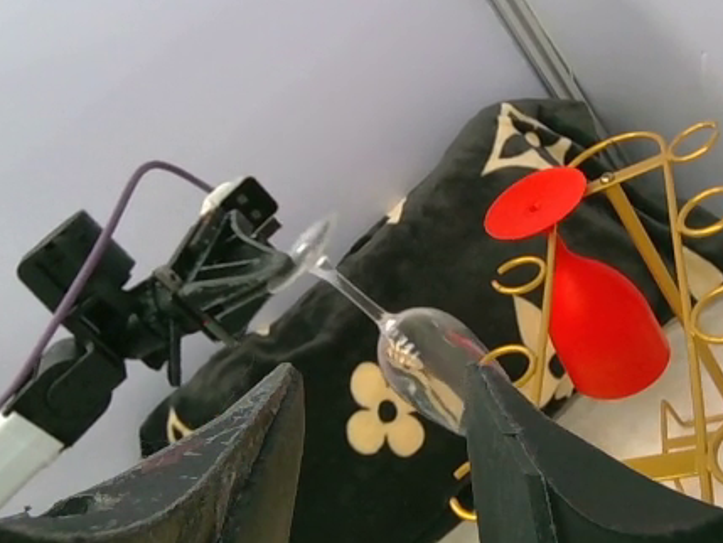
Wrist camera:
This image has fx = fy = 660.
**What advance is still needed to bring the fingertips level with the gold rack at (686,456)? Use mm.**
About 35 millimeters.

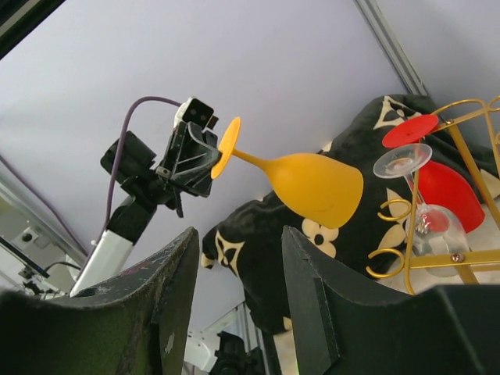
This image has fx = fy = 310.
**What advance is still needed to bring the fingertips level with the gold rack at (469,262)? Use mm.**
About 25 millimeters.

